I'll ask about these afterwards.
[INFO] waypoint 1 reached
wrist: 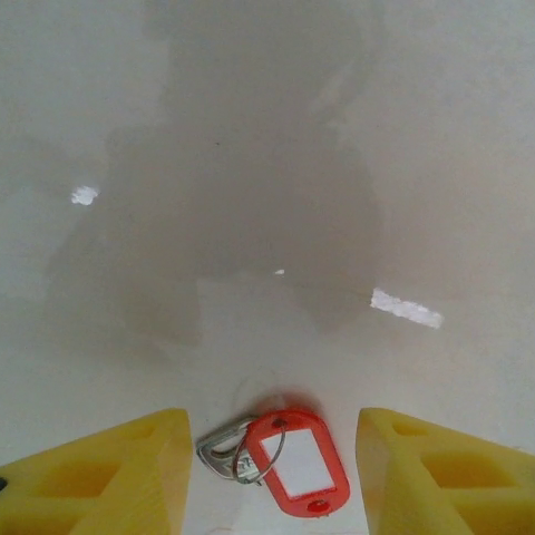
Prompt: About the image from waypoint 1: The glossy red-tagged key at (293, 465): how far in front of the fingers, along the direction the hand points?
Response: Roughly 1.6 cm

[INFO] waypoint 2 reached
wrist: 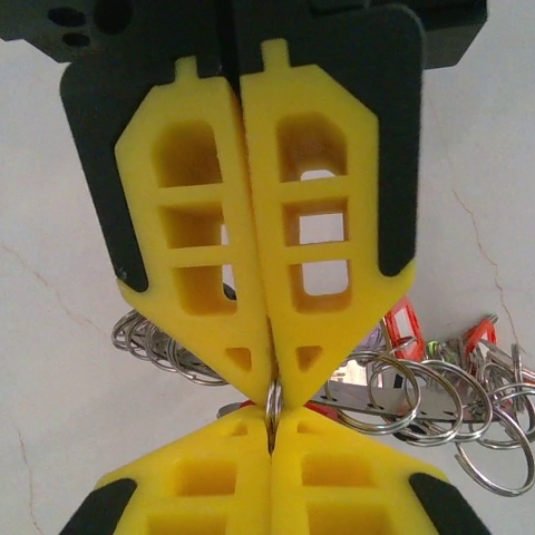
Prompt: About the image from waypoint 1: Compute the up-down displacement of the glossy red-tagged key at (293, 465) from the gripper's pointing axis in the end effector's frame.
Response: Down 3.0 cm

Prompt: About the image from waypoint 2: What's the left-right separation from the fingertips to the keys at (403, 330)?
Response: Right 7.2 cm

